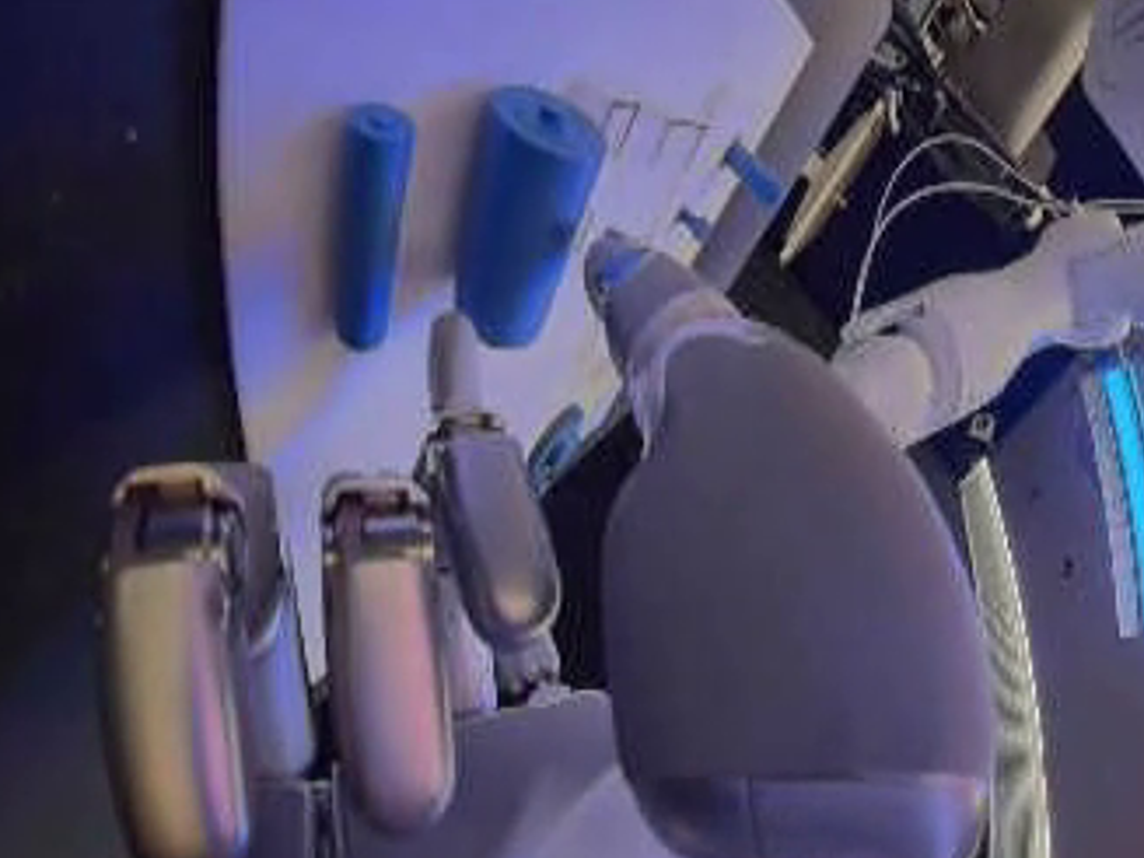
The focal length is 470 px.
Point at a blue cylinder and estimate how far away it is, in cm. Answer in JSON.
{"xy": [376, 162], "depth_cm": 8.5}
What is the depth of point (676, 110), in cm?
19.5
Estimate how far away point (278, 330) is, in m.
0.11
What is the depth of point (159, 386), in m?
0.09
